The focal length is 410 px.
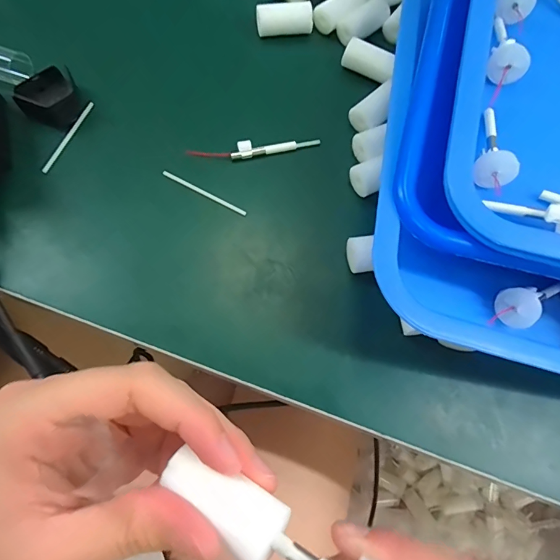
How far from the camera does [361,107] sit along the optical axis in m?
0.28

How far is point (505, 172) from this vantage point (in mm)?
209

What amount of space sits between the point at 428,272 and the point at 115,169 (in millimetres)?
208

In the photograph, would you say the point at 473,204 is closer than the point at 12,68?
Yes

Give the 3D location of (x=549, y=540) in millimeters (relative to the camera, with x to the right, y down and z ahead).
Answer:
(278, 269, 420)

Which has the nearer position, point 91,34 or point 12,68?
point 12,68

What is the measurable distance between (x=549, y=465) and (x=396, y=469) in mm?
359

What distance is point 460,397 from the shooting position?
231 mm

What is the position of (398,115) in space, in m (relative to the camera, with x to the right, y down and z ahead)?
(0.064, -0.088, 0.218)

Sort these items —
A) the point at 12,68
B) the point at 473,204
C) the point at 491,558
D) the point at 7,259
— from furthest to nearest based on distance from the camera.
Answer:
the point at 491,558 → the point at 12,68 → the point at 7,259 → the point at 473,204

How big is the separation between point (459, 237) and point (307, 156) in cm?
12.3

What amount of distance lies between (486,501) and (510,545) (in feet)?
0.18

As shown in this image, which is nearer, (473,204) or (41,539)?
(41,539)

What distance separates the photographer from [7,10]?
331 mm

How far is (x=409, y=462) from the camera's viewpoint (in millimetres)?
542

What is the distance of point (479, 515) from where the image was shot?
0.52m

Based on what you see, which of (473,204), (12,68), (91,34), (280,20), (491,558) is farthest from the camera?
(491,558)

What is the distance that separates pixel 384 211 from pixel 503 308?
84mm

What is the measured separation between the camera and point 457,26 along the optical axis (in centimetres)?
22.8

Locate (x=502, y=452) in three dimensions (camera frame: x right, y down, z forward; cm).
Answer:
(11.9, 9.2, 21.9)

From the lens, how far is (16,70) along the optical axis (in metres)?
0.27

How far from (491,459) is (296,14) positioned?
0.32 meters

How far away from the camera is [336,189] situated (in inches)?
10.69
